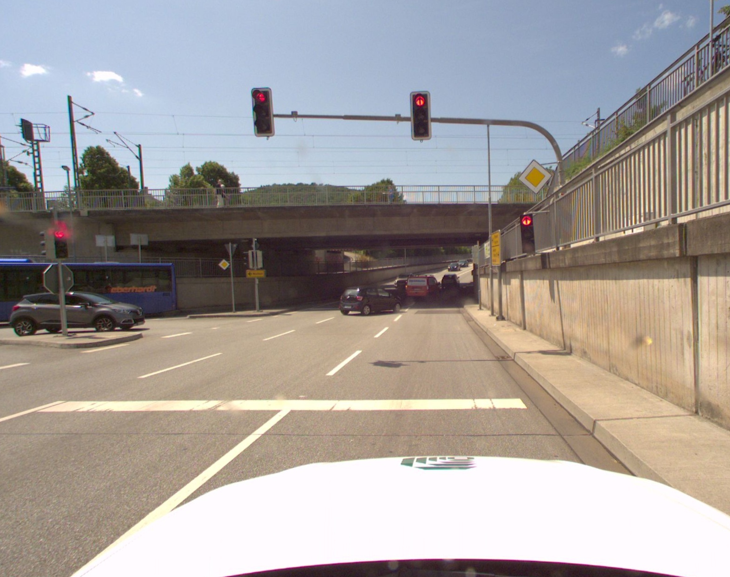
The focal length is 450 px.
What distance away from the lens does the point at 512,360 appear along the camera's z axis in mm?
8817

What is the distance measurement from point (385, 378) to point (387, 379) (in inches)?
3.4

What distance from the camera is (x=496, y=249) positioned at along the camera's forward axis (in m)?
16.3

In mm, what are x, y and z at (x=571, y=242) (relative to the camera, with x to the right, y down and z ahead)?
(4374, -962, 8909)

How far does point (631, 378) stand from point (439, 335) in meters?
8.32

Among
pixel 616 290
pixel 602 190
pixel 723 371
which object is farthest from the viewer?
pixel 602 190

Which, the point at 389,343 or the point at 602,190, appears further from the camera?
the point at 389,343

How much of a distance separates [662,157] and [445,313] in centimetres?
1849

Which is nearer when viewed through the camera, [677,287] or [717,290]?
[717,290]

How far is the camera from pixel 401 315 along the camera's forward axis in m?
22.1

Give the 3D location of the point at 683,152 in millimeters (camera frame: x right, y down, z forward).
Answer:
(3366, -1415, 4290)

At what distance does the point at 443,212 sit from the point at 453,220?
1.79 meters

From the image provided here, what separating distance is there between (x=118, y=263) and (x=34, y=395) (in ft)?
69.3

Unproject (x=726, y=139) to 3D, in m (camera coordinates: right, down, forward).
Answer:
(3.31, -1.34, 3.65)

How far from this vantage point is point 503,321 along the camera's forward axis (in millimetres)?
15928

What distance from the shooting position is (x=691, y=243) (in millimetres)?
3943

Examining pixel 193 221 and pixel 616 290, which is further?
pixel 193 221

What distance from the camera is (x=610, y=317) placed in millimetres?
6278

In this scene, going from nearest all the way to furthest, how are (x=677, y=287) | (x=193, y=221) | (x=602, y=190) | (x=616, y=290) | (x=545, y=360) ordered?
(x=677, y=287) → (x=616, y=290) → (x=602, y=190) → (x=545, y=360) → (x=193, y=221)

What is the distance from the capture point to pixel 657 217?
488cm

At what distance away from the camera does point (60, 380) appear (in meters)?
8.43

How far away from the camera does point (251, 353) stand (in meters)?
11.2

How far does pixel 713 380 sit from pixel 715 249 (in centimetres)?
126
